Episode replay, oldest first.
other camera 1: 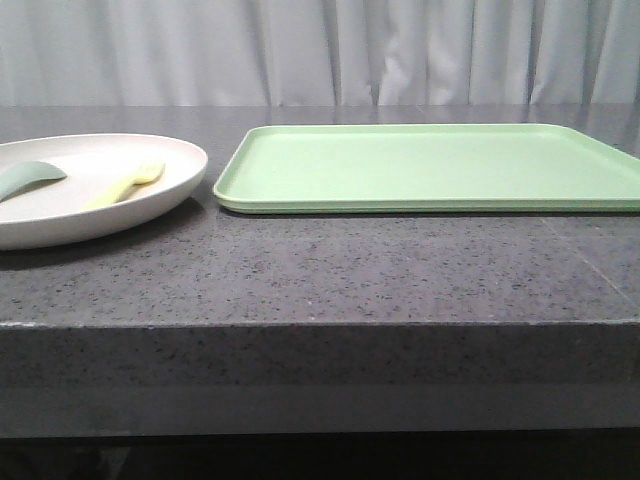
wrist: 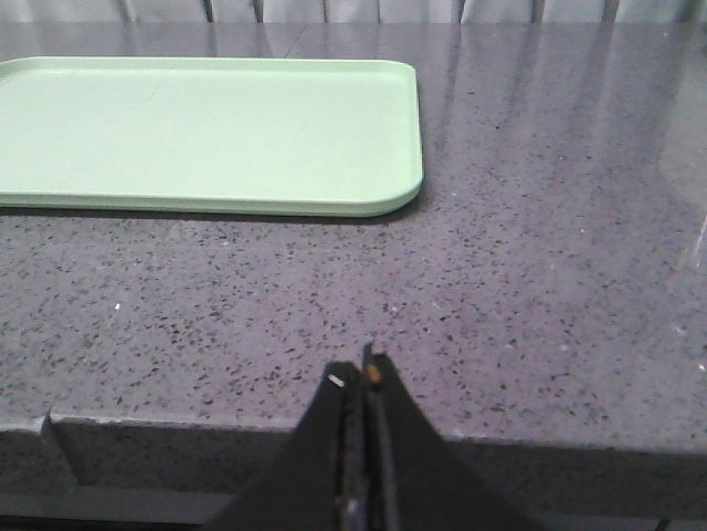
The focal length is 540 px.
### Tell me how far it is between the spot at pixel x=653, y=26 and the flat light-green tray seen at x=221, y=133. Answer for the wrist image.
The distance is about 0.558 metres.

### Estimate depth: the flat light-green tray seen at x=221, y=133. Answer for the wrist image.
Approximately 0.376 metres.

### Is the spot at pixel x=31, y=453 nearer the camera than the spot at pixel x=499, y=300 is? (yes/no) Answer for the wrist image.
Yes

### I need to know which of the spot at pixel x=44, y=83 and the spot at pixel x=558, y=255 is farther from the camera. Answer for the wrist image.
That would be the spot at pixel x=44, y=83.

